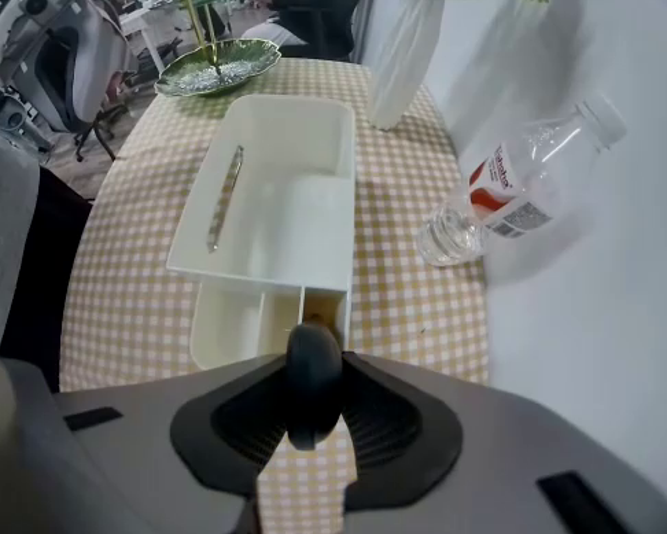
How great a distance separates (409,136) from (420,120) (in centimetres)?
6.6

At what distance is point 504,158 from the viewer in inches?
4.42

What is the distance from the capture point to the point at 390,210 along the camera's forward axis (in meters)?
0.262

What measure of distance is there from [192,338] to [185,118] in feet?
1.211

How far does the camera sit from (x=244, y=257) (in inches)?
8.54

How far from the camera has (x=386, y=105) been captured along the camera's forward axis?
25.0cm

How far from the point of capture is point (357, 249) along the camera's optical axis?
24.2cm

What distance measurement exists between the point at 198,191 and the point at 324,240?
14.0cm

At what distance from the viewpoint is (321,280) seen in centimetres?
22.2

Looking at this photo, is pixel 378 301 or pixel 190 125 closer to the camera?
pixel 378 301

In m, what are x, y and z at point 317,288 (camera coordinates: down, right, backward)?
(0.013, -0.009, -0.122)

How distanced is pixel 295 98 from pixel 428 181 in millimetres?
219

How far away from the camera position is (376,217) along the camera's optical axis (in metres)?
0.256

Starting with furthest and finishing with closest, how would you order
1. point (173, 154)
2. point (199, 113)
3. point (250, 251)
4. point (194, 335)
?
point (199, 113)
point (173, 154)
point (250, 251)
point (194, 335)

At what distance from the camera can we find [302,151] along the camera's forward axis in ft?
0.741

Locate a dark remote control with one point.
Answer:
[313,382]

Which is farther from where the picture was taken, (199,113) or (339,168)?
(199,113)

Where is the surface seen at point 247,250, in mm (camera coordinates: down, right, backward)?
(-18, -96, -220)
